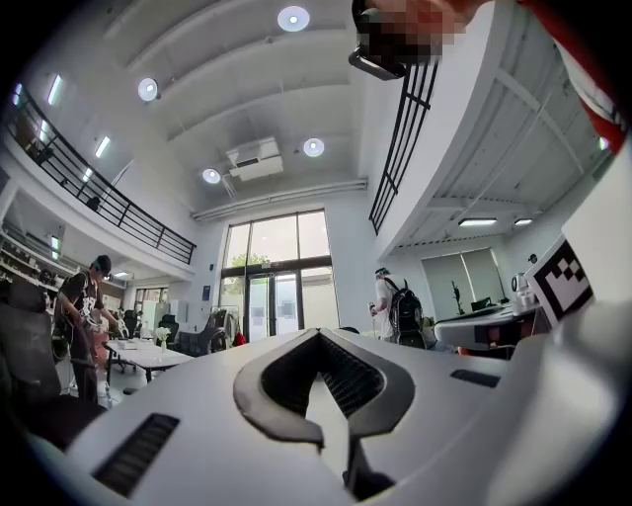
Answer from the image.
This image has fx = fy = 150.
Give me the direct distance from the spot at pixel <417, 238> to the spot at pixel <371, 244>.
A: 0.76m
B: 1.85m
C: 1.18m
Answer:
C
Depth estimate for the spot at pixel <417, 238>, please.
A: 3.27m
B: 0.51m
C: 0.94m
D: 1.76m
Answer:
A
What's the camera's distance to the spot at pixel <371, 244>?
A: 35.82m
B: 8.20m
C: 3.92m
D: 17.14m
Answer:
C
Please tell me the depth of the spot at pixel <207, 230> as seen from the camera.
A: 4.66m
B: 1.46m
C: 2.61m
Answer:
A
